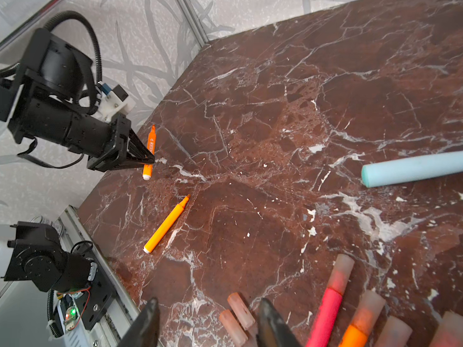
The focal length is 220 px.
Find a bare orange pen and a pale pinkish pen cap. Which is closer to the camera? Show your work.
Bare orange pen: pixel (180, 207), depth ~ 39.5 cm
Pale pinkish pen cap: pixel (343, 264), depth ~ 22.3 cm
Depths: 22.3 < 39.5
Answer: pale pinkish pen cap
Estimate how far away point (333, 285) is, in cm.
21.8
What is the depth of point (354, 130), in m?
0.306
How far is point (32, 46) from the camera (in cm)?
26.3
